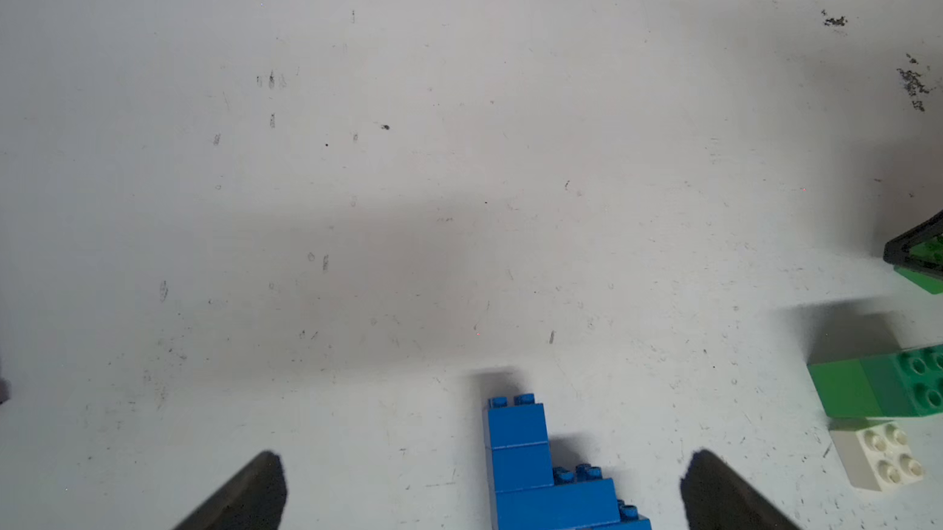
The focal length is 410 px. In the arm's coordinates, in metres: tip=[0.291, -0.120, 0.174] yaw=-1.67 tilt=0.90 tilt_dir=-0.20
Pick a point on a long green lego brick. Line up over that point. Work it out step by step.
Long green lego brick: pixel (924, 381)
Going straight down, the gripper lands at: (449, 447)
Gap right in the image ≈ 0.259 m
Gap up in the image ≈ 0.031 m
Image right, in the arm's axes = (cos(yaw), sin(yaw)) = (cos(-1.67), sin(-1.67)) = (-0.099, -0.995)
Image up, in the arm's axes = (-sin(yaw), cos(yaw)) = (0.995, -0.099)
Move = gap right × image right + gap up × image up = 0.259 × (-0.099, -0.995) + 0.031 × (0.995, -0.099) = (0.005, -0.261) m
Goal = tip + move = (0.291, -0.120) + (0.005, -0.261) = (0.296, -0.381) m
Distance to move = √(0.005² + (-0.261)²) = 0.261 m
Lined up already (within 0.02 m)? 0.261 ≥ 0.02, so no
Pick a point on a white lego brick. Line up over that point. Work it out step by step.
White lego brick: pixel (880, 462)
Going straight down, the gripper lands at: (449, 447)
Gap right in the image ≈ 0.259 m
Gap up in the image ≈ -0.009 m
Image right, in the arm's axes = (cos(yaw), sin(yaw)) = (cos(-1.67), sin(-1.67)) = (-0.099, -0.995)
Image up, in the arm's axes = (-sin(yaw), cos(yaw)) = (0.995, -0.099)
Move = gap right × image right + gap up × image up = 0.259 × (-0.099, -0.995) + (-0.009) × (0.995, -0.099) = (-0.035, -0.257) m
Goal = tip + move = (0.291, -0.120) + (-0.035, -0.257) = (0.256, -0.377) m
Distance to move = √((-0.035)² + (-0.257)²) = 0.259 m
Lined up already (within 0.02 m)? 0.259 ≥ 0.02, so no
